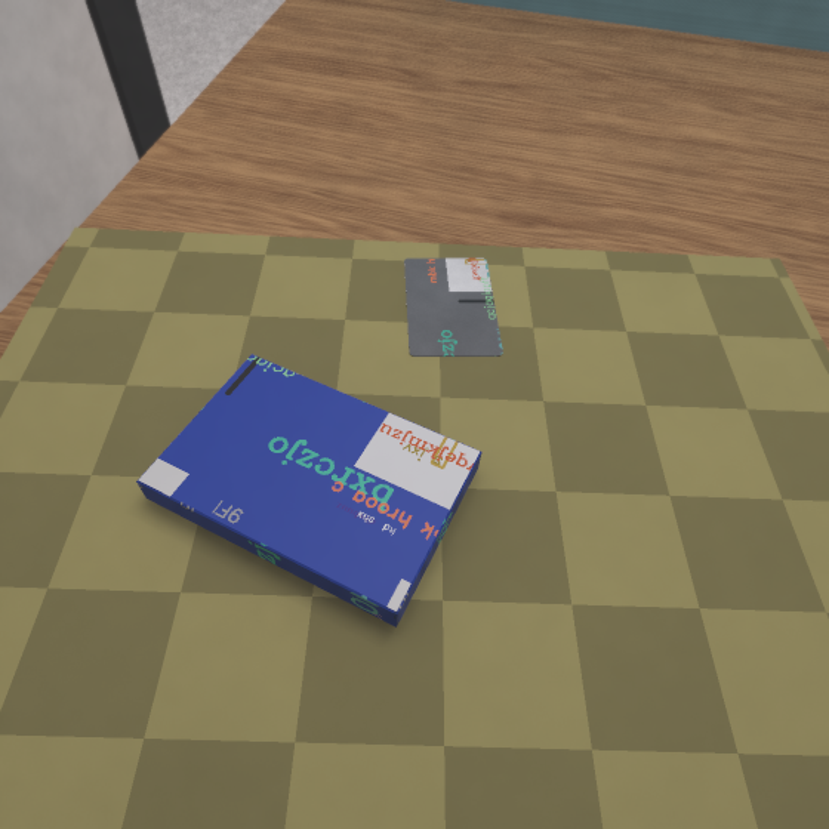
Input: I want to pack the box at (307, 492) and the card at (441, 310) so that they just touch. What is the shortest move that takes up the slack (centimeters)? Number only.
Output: 5
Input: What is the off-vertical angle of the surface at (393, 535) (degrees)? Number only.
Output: 90
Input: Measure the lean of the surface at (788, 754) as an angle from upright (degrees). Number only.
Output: 90
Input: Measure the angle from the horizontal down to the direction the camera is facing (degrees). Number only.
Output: 53
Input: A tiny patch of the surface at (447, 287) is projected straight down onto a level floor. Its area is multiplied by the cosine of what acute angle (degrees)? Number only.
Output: 0
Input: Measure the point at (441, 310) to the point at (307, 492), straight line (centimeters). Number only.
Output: 15
